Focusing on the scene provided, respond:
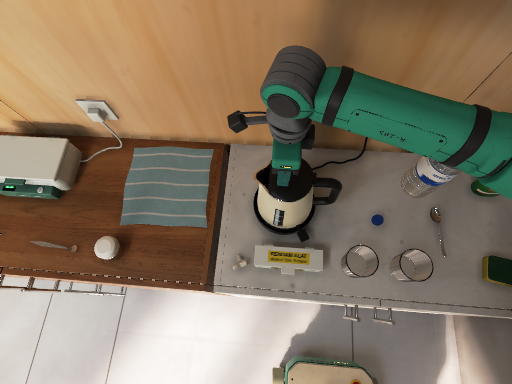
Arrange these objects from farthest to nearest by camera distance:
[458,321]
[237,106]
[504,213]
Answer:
[458,321] > [504,213] > [237,106]

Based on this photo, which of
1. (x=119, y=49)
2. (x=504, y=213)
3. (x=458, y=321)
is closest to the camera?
(x=119, y=49)

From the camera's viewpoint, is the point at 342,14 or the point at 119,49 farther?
the point at 119,49

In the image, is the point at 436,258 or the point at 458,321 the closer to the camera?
the point at 436,258

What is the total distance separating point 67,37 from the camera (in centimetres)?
62.0

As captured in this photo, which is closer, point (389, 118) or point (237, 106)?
point (389, 118)

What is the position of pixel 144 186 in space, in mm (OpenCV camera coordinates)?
(-348, -17, 941)

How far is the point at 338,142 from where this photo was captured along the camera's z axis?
0.92m

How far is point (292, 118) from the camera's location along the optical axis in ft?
1.35

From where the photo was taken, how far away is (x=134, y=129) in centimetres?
95.1

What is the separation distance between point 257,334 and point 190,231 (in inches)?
35.67

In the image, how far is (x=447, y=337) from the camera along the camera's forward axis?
4.887 feet

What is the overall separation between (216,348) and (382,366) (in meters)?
0.81

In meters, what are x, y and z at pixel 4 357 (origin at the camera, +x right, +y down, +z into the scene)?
(-1.285, 0.845, 1.543)

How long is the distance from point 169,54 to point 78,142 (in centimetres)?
56.3

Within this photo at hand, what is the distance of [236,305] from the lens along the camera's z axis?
1581mm

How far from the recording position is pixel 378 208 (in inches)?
34.90

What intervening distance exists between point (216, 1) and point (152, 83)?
291 millimetres

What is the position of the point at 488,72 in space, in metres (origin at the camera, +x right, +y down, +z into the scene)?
(0.474, -0.244, 0.616)

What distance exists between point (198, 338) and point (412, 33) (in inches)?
60.64

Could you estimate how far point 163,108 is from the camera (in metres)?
0.83

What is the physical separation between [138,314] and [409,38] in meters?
1.65

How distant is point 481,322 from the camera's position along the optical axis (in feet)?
4.31
